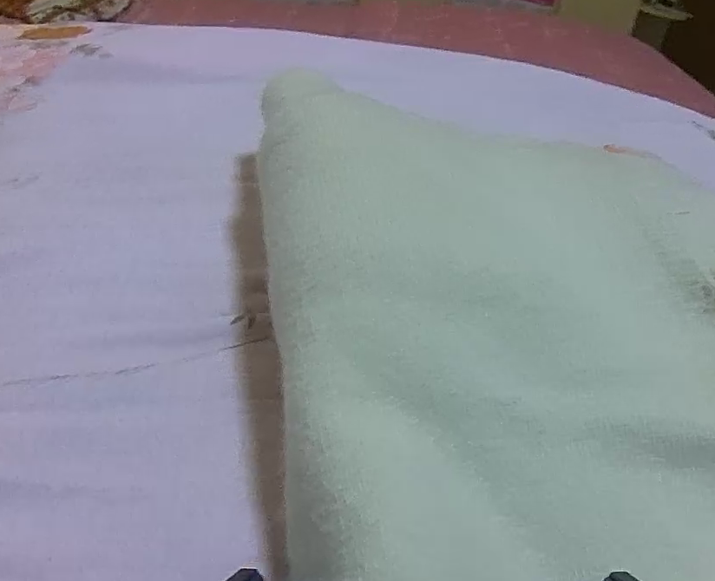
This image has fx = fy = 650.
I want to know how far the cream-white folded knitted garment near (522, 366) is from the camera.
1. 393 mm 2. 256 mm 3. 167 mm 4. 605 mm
3
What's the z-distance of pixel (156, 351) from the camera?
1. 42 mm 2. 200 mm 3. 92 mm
2
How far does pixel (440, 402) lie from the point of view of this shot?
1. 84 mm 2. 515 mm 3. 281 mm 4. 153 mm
4
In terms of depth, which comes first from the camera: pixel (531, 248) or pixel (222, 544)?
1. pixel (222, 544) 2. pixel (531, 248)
1
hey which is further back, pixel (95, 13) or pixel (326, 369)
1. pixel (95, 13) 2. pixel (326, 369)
1
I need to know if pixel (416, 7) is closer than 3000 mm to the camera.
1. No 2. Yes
2
